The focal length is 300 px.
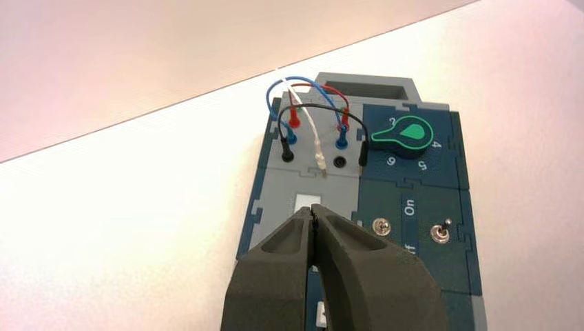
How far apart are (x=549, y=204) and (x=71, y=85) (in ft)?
2.15

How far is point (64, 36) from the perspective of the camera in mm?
369

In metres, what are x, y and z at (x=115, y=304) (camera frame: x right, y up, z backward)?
(-0.206, -0.162, -0.347)

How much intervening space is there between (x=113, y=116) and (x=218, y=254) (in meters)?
0.30

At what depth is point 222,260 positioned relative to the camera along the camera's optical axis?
0.36 meters

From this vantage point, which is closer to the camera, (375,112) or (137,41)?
(375,112)

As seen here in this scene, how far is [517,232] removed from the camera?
13.98 inches

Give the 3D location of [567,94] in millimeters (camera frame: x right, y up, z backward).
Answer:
(417, 110, -446)

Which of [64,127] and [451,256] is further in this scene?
[64,127]

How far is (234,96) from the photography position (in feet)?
1.61

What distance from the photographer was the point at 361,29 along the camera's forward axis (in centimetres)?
51.4

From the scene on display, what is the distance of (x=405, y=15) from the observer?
533 mm

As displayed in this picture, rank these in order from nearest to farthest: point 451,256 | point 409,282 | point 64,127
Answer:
point 409,282, point 451,256, point 64,127

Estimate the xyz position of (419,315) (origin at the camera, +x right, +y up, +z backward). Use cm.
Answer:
(3.0, -3.5, -6.9)

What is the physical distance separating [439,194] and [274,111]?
0.653ft

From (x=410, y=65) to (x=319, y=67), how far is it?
0.496ft

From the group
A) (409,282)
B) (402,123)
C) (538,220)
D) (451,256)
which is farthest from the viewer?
(538,220)

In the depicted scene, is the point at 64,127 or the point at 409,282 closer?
the point at 409,282

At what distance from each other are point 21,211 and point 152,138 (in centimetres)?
20.2

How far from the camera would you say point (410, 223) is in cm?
28.2

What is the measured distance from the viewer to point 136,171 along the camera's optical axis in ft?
1.43

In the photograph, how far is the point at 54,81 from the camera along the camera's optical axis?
0.41m

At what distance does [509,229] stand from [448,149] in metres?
0.14
